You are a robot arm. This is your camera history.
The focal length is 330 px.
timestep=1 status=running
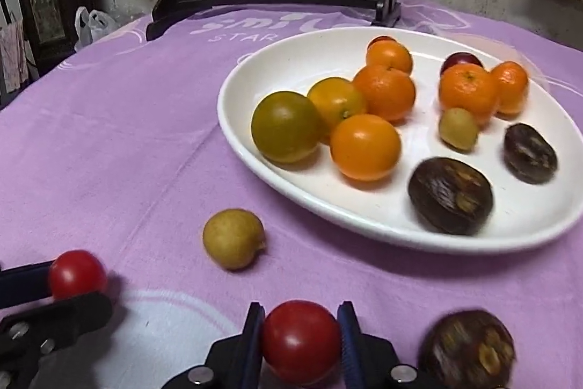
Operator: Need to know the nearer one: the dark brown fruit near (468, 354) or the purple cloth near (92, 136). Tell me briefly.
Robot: Should be the dark brown fruit.
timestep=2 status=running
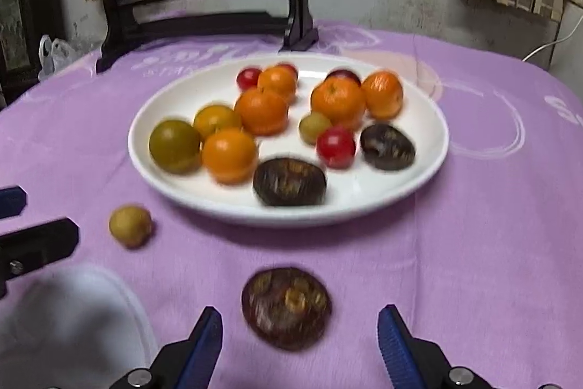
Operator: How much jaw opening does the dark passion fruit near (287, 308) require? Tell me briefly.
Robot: About 1.7 inches.
